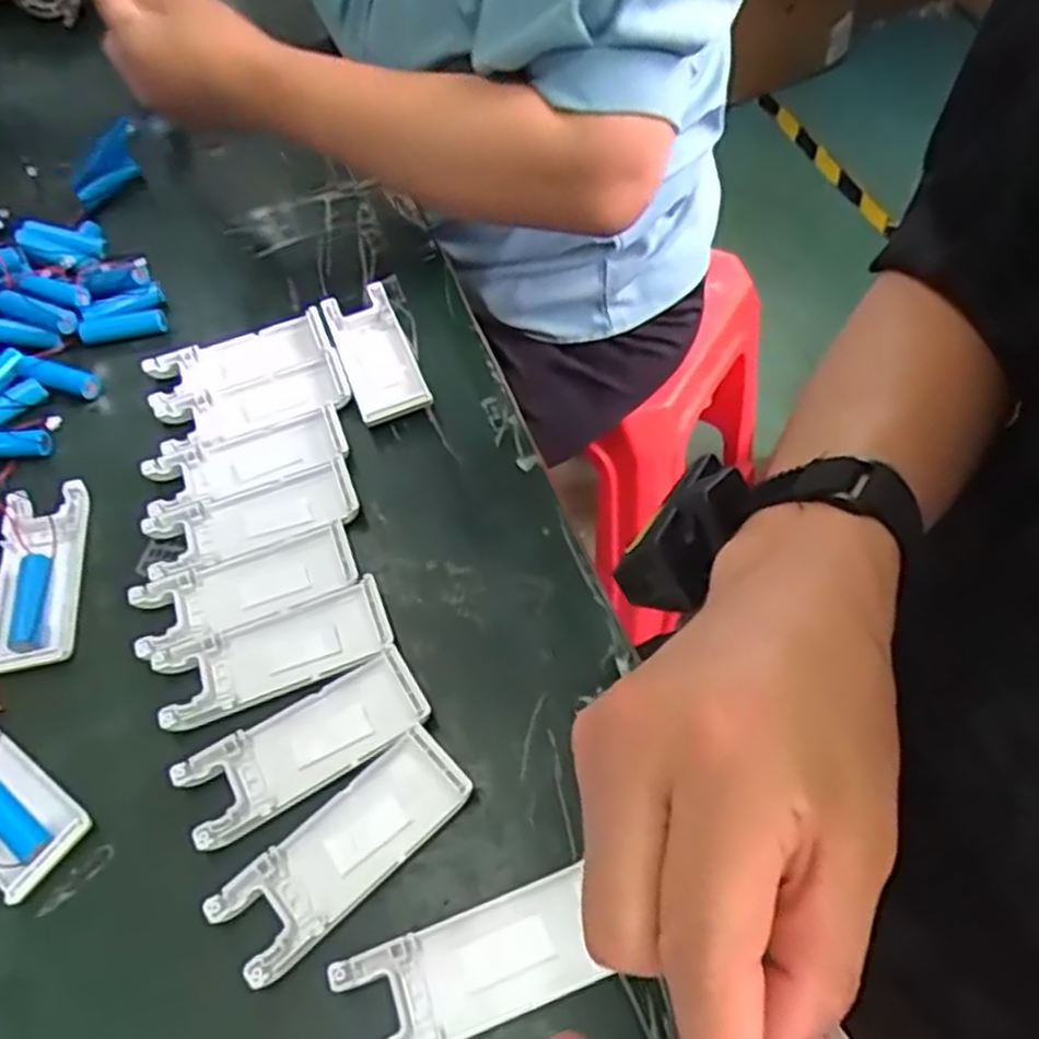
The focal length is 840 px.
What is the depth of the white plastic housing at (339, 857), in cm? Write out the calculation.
Edge pixels: (242, 973), (470, 779)
Real size ≈ 11.8 cm
Size in the image = sqrt((470 - 242)^2 + (973 - 779)^2) = 299 px
Depth = focal length * real size / size in the image = 840 * 11.8 / 299 = 33.2 cm
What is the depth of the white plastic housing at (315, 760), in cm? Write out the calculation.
Edge pixels: (192, 833), (429, 704)
Real size ≈ 11.4 cm
Size in the image = sqrt((429 - 192)^2 + (833 - 704)^2) = 270 px
Depth = focal length * real size / size in the image = 840 * 11.4 / 270 = 35.5 cm
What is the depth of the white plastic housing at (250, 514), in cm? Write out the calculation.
Edge pixels: (143, 533), (352, 483)
Real size ≈ 10.7 cm
Size in the image = sqrt((352 - 143)^2 + (533 - 483)^2) = 215 px
Depth = focal length * real size / size in the image = 840 * 10.7 / 215 = 41.8 cm
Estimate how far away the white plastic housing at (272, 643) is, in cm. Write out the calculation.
Edge pixels: (158, 711), (391, 627)
Real size ≈ 11.1 cm
Size in the image = sqrt((391 - 158)^2 + (711 - 627)^2) = 248 px
Depth = focal length * real size / size in the image = 840 * 11.1 / 248 = 37.6 cm
